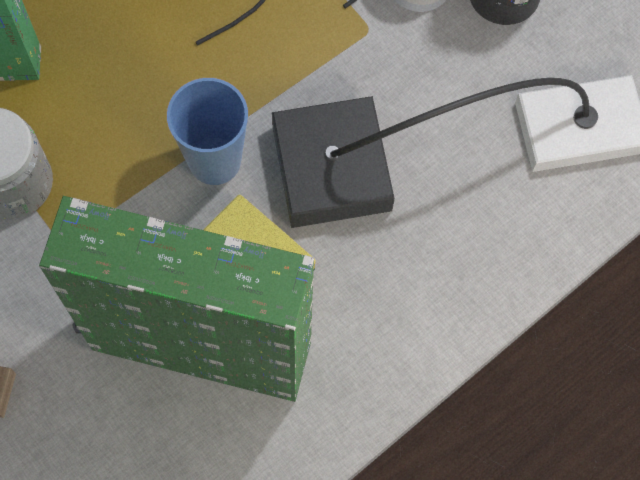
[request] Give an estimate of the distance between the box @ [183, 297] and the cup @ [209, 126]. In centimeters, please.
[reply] 34 cm
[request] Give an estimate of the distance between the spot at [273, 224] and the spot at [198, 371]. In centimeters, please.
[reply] 16 cm
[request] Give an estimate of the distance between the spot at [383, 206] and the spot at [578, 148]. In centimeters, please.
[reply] 20 cm
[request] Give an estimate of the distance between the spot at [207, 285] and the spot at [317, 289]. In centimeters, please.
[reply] 29 cm
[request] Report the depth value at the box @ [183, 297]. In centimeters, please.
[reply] 98 cm
